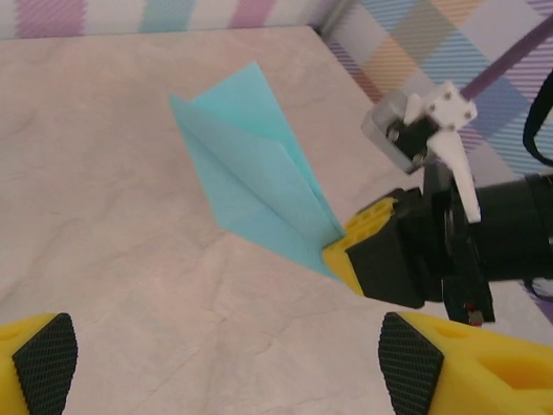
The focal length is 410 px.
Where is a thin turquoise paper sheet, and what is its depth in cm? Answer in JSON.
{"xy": [263, 190], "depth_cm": 29.8}
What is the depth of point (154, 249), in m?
0.433
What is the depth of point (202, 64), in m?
0.635
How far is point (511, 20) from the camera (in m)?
0.627
